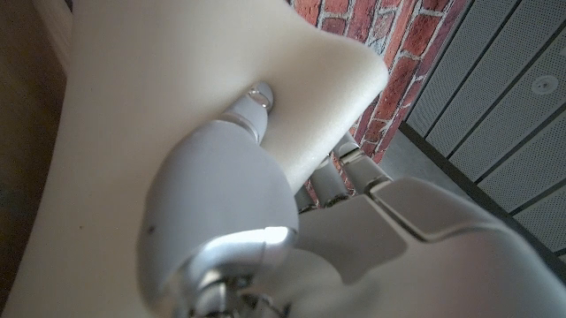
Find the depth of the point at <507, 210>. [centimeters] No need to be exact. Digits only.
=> 105
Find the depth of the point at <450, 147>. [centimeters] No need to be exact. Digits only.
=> 126
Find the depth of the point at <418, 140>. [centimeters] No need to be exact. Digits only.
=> 145
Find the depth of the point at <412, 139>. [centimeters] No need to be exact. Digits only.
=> 150
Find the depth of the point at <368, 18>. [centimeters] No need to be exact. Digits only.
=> 45
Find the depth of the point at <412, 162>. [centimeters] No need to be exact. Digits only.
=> 137
